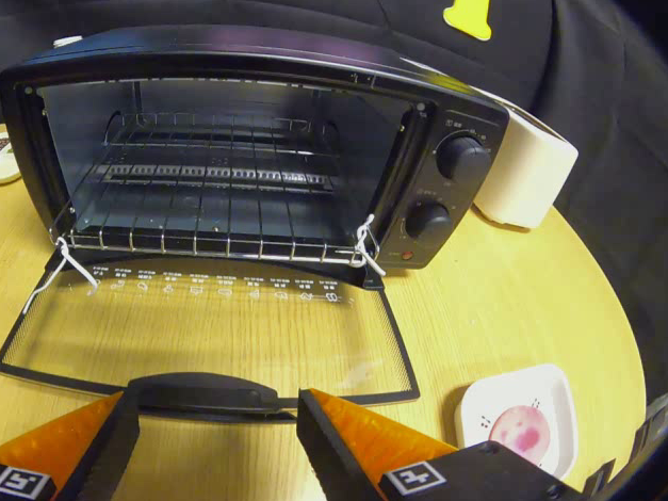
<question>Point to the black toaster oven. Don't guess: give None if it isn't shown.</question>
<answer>(457,179)</answer>
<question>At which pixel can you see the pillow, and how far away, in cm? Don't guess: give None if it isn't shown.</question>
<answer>None</answer>
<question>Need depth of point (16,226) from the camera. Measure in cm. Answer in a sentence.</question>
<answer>Point (16,226) sits about 25.3 cm away.</answer>
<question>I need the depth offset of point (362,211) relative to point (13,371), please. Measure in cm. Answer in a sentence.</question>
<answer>It's 13.1 cm farther away.</answer>
